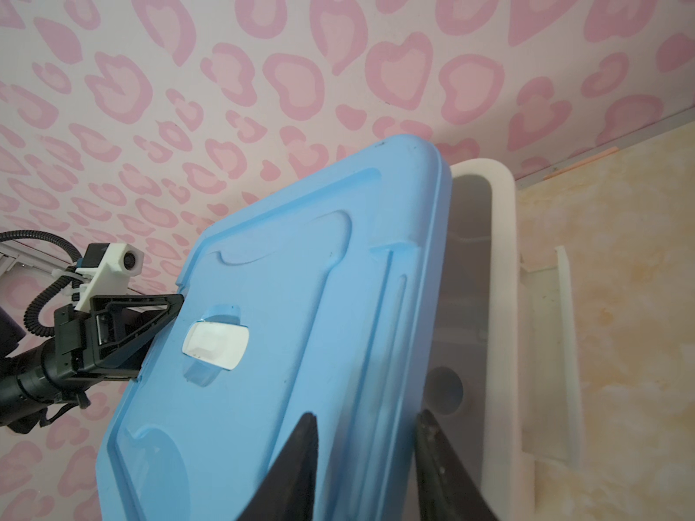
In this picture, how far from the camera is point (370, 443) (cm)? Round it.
8 centimeters.
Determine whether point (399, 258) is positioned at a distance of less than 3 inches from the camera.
No.
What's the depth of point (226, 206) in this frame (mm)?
523 millimeters.
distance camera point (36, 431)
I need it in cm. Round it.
68 centimeters.
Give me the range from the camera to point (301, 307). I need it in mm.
149 millimeters.
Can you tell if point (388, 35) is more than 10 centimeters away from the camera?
Yes.
